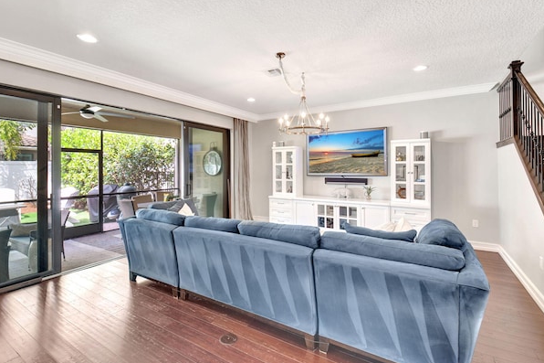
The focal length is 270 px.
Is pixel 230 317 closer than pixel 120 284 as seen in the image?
Yes

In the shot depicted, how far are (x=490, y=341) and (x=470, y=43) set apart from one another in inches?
110

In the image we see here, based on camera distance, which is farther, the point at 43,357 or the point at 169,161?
the point at 169,161

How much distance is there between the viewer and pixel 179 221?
2826 mm

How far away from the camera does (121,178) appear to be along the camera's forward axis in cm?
642

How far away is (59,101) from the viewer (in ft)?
11.0

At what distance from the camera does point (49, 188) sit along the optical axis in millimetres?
3330

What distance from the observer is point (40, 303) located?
2723 mm

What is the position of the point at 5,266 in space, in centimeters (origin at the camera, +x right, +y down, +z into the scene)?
(-300, 96, 305)

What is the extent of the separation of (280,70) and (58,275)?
3860 millimetres

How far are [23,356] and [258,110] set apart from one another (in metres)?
5.10

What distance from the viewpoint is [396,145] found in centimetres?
467

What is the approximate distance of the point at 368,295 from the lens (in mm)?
1790

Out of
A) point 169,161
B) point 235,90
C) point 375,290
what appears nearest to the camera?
point 375,290

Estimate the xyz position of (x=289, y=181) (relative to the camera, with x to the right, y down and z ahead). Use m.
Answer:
(0.38, 0.00, 5.85)

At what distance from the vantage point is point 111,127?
5.69 metres

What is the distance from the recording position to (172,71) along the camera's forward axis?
3599 mm

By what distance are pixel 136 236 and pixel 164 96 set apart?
2.40m

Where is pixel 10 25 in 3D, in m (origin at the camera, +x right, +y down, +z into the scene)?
(-2.38, -1.42, 2.42)

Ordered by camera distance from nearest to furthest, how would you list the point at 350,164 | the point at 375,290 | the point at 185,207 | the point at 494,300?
the point at 375,290, the point at 494,300, the point at 185,207, the point at 350,164

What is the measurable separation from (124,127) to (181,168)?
1.82m

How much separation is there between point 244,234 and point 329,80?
9.15 feet

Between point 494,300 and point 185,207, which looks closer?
point 494,300
